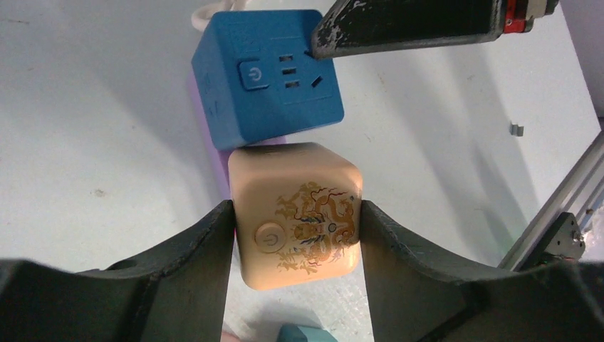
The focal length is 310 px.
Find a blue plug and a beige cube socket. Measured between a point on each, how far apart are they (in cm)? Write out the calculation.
Blue plug: at (269, 90), depth ~ 14.5 cm
Beige cube socket: at (296, 184), depth ~ 13.0 cm
Gap across the image ~ 4.6 cm
Depth gap = 14.5 - 13.0 = 1.5 cm
Straight-line distance = sqrt(gap across the image**2 + depth gap**2) = sqrt(4.6**2 + 1.5**2) = 4.8 cm
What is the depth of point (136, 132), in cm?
20.1
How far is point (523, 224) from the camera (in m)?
0.385
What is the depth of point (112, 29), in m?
0.194
